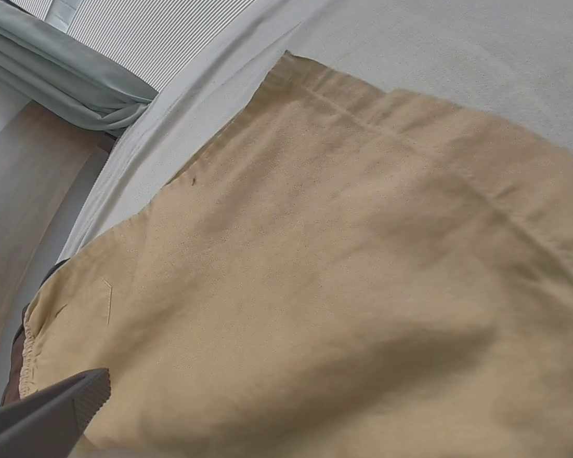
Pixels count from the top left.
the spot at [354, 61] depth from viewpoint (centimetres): 17
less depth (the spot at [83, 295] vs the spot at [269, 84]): spot at [269, 84]
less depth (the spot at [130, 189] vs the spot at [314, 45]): spot at [314, 45]
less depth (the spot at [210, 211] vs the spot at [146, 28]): spot at [210, 211]
